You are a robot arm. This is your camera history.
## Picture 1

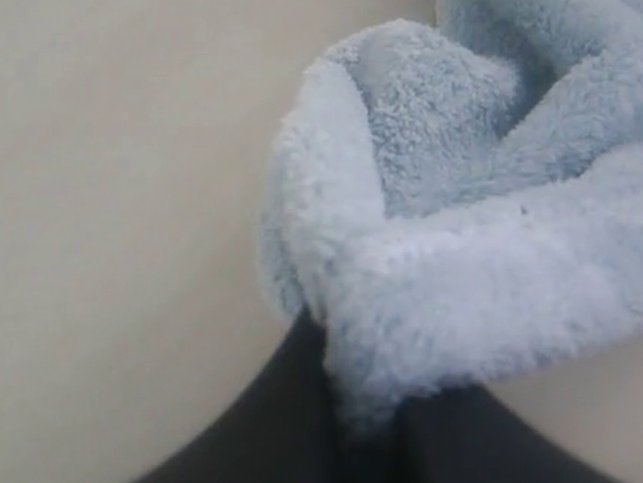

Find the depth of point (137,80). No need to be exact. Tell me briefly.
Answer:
Maybe 31cm.
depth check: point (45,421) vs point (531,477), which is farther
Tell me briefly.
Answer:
Probably point (45,421).
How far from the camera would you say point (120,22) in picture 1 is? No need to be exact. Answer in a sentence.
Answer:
That's 31cm.
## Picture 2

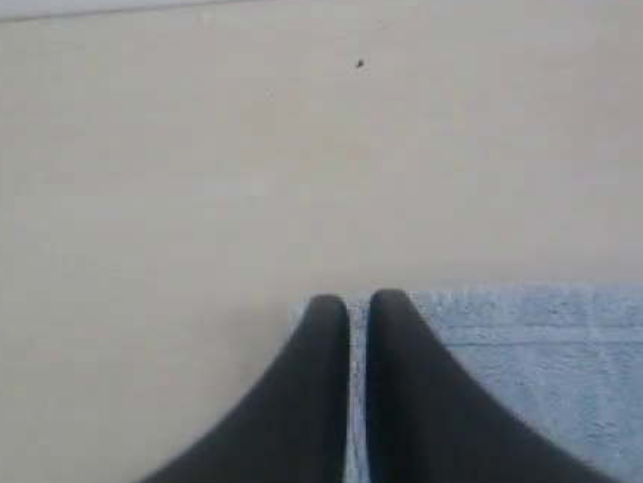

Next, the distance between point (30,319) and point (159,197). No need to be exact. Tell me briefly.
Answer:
Close to 8cm.
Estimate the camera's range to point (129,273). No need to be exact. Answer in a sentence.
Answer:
It's 35cm away.
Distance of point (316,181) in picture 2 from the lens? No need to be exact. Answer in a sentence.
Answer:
The depth is 36cm.
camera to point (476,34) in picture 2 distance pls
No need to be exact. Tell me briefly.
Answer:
About 38cm.
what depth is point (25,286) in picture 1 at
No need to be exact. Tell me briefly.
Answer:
About 30cm from the camera.
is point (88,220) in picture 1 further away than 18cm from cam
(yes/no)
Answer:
Yes
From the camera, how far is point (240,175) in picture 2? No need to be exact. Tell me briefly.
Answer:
Around 37cm.
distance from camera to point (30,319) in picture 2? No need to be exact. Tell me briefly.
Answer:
35cm.
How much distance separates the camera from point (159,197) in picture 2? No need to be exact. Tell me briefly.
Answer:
Roughly 37cm from the viewpoint.
